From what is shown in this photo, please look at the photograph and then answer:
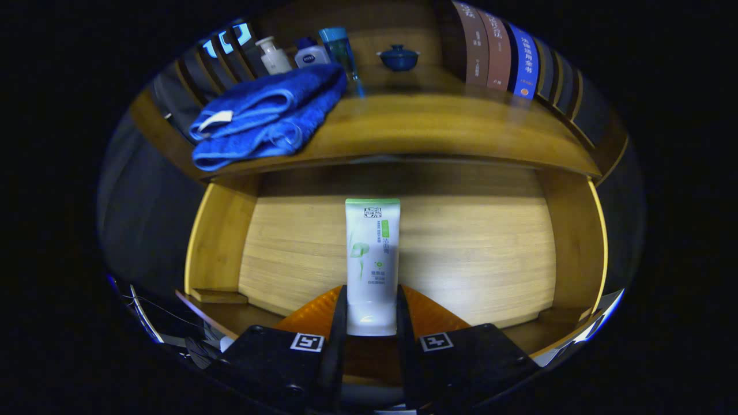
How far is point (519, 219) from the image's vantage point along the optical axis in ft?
0.71

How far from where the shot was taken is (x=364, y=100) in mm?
183

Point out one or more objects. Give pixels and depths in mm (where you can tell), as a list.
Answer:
- open wooden drawer [461,253]: 215 mm
- wooden countertop [438,124]: 146 mm
- tall blue bottle [340,49]
- dark blue lidded bowl [398,57]
- folded blue towel [268,118]: 131 mm
- white pump bottle [273,56]

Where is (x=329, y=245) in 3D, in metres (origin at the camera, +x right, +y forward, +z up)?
(-0.058, 0.245, -0.047)

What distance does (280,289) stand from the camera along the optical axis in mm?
231

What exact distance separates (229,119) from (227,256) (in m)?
0.23

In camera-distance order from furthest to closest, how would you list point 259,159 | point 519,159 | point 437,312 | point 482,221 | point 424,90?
point 482,221 → point 424,90 → point 259,159 → point 519,159 → point 437,312

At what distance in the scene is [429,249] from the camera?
22.4 centimetres

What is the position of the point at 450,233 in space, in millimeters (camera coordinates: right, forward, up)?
(99, 227, -26)

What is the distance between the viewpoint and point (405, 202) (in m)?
0.25

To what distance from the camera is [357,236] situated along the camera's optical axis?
0.12 m

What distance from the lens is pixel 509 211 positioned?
223 millimetres

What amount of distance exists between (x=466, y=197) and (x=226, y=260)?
376 mm

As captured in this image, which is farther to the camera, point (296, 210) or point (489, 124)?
point (296, 210)

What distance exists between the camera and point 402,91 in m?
0.18

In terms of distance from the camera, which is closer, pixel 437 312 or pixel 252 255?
pixel 437 312

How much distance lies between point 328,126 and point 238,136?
0.314 ft

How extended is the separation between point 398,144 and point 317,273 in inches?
7.98
